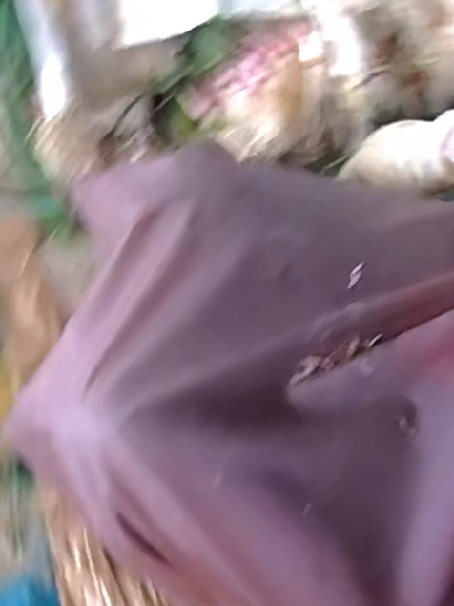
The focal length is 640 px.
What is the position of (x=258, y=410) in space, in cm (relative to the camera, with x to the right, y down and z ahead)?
(1.8, 6.1, 37.1)

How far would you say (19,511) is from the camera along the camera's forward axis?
0.708 metres

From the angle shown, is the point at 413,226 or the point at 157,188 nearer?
the point at 157,188

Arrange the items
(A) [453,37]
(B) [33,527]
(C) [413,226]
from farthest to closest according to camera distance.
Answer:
(B) [33,527] > (A) [453,37] > (C) [413,226]

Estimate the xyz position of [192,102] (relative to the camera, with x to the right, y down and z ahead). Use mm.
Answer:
(-39, -227, 721)

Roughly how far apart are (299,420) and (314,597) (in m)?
0.097

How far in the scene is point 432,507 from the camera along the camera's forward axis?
14.92 inches

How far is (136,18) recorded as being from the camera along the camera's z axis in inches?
24.88

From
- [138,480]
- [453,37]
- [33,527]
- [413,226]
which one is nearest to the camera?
[138,480]

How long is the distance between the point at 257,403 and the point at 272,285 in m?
0.069

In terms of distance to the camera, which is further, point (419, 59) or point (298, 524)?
point (419, 59)

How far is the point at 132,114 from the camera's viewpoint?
2.241ft

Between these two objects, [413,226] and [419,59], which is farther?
[419,59]

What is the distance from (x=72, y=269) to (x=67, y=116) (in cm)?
19.2

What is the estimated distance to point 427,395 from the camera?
385 mm

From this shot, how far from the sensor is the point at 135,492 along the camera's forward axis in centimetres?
36.9

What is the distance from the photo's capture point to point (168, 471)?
0.357 meters

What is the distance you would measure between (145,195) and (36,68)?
0.345 metres

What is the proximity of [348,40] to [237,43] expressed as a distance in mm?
136

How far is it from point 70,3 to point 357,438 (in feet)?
1.641

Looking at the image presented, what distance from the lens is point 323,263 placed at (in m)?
0.394

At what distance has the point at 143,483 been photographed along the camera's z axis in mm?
362

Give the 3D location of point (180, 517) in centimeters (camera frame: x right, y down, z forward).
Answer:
(-2.6, 12.0, 36.6)
